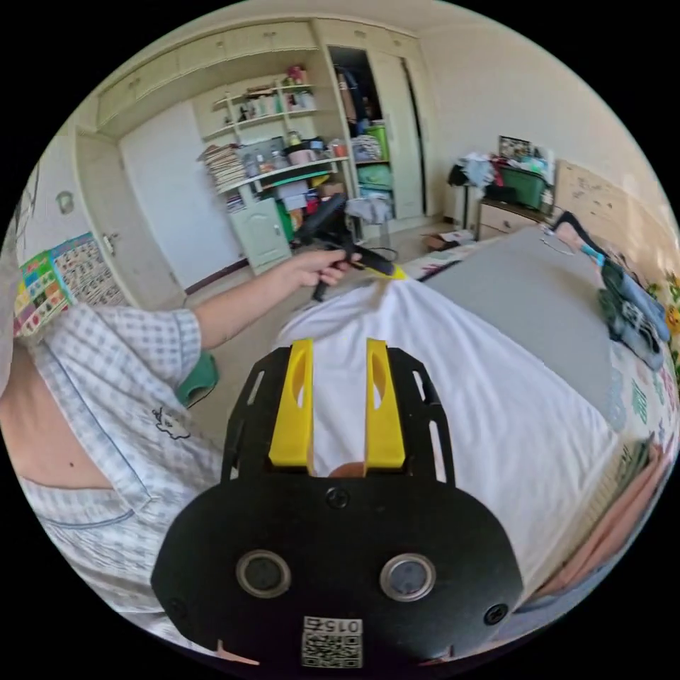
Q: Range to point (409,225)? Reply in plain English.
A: About 205.4 cm from the camera.
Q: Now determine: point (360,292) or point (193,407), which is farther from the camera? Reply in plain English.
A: My answer is point (193,407).
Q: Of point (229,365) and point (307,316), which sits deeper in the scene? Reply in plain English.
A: That's point (229,365).
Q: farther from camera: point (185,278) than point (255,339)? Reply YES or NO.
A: YES
